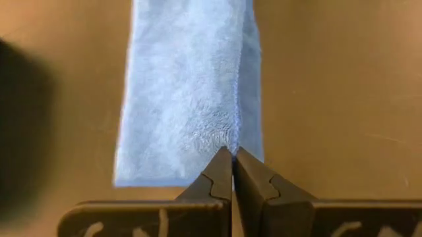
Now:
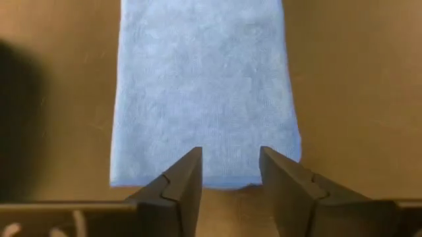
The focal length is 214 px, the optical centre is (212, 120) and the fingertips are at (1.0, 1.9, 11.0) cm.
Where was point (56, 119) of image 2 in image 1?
[63, 122]
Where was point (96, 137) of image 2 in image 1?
[100, 141]
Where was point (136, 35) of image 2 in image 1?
[143, 46]
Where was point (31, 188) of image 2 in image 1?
[37, 193]
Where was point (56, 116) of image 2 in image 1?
[63, 119]
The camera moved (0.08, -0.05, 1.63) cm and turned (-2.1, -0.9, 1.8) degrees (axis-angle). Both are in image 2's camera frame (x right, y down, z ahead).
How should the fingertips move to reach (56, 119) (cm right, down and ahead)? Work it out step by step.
Match in image 1: (63, 122)
Lens distortion: small
Without the rotation = (63, 122) rotated by (2.1, 0.9, -1.8) degrees = (68, 119)
Disparity in x = 68 - 56 = 12 px
Pixels from centre = 68 - 212 = -144 px
Depth = (focal length * move right - pixels from centre * move ahead) / disparity = (214 * 0.08 - (-144) * 1.63) / 12 = (17.12 - (-234.72)) / 12 = 251.84 / 12 = 21.0 cm
Right of the camera ≈ -15.5 cm
Down from the camera ≈ -0.1 cm
From the fingertips = (right, down, depth) - fingertips = (-15.5, -0.1, 21.0) - (1.0, 1.9, 11.0) = (-16.5, -2.0, 10.0) cm
Would the fingertips close on that exact spot? no
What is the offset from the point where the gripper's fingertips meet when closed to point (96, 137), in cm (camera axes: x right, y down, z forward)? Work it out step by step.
Match in image 1: (100, 141)
Lens distortion: small
Without the rotation = (100, 141) rotated by (2.1, 0.9, -1.8) degrees = (105, 136)
Disparity in x = 105 - 96 = 9 px, too small to triangulate
Depth by eye ≈ 19.5 cm
Right of the camera = (x - centre x) * depth / focal length = (96 - 212) * 19.5 / 214 = -10.6 cm
Down from the camera = (y - centre y) * depth / focal length = (137 - 120) * 19.5 / 214 = 1.5 cm
From the fingertips = (right, down, depth) - fingertips = (-10.6, 1.5, 19.5) - (1.0, 1.9, 11.0) = (-11.6, -0.4, 8.5) cm
Would the fingertips close on that exact spot? no
